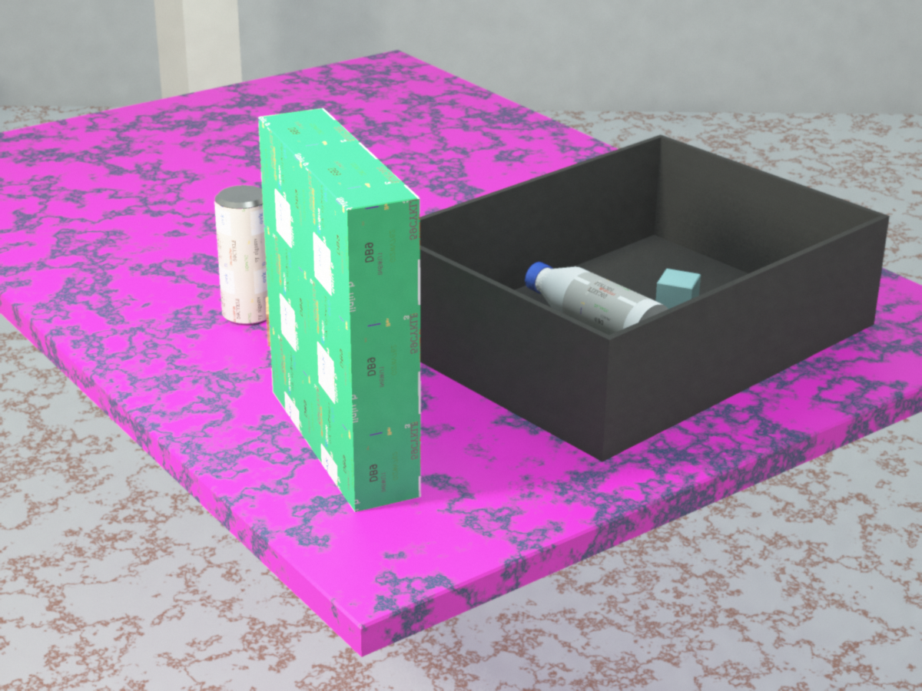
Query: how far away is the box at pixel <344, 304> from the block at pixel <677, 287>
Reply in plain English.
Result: In the real scene, the block at pixel <677, 287> and the box at pixel <344, 304> are separated by 0.49 meters, point to point.
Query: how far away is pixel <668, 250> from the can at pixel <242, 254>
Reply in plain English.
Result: In the real scene, the can at pixel <242, 254> and pixel <668, 250> are separated by 0.49 meters, point to point.
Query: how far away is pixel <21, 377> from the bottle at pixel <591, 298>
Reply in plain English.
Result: In the real scene, the bottle at pixel <591, 298> and pixel <21, 377> are separated by 1.73 meters, point to point.
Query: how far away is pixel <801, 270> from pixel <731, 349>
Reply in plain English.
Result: In the real scene, pixel <731, 349> and pixel <801, 270> are separated by 0.11 meters, point to point.
